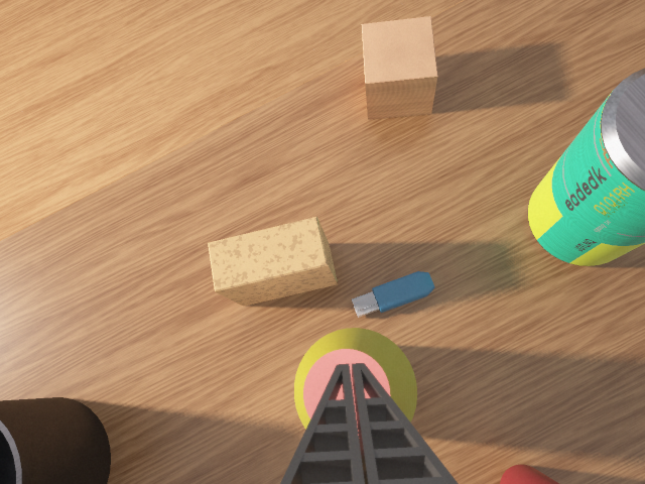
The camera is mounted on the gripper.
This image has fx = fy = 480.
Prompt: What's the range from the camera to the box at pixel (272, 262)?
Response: ~10.7 in

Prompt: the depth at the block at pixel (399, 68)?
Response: ~12.2 in

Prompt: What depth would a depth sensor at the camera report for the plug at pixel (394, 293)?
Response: ~12.0 in

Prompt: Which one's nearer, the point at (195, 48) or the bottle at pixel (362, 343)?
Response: The bottle at pixel (362, 343)

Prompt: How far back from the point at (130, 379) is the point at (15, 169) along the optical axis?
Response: ~31.0 in

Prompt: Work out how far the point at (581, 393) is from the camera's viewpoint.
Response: ~11.3 in

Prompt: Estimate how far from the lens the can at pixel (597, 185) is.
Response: ~8.7 in

